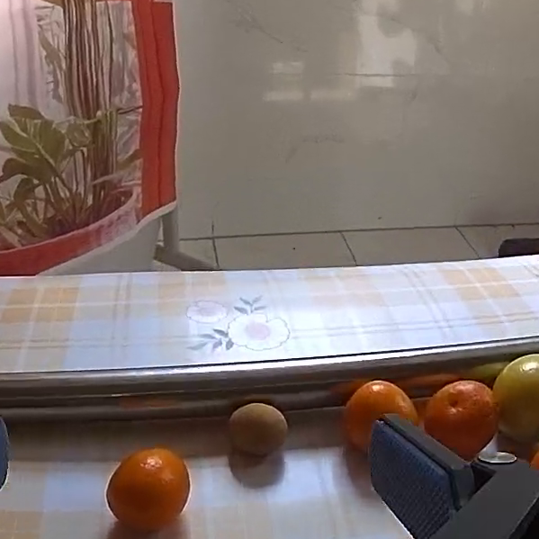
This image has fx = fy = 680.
Trimming one side off the image so that the lone mandarin @ (147, 489) stays in, which side goes, the right or left?
Right
Using pixel coordinates with the origin at the top-left corner, does the small brown fruit @ (257, 427) have a larger x value than the lone mandarin @ (147, 489)?
Yes
